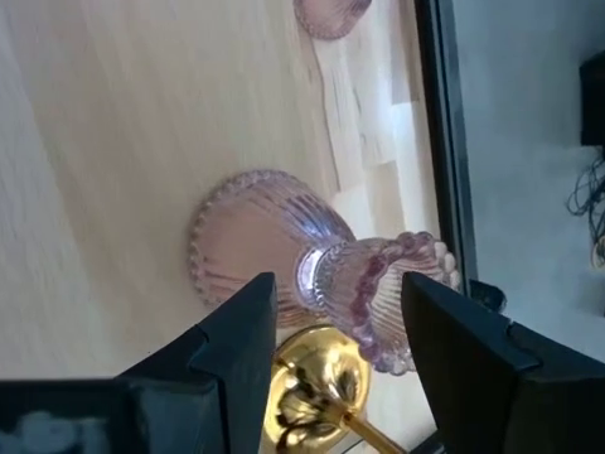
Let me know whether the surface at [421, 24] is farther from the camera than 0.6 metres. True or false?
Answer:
false
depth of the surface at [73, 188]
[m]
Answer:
0.143 metres
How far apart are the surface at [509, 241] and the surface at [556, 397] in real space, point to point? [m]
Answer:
2.314 metres
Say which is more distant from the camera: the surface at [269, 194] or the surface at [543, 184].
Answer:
the surface at [543, 184]
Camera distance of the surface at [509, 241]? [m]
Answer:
2.113 metres
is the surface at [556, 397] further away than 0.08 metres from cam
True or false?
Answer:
false
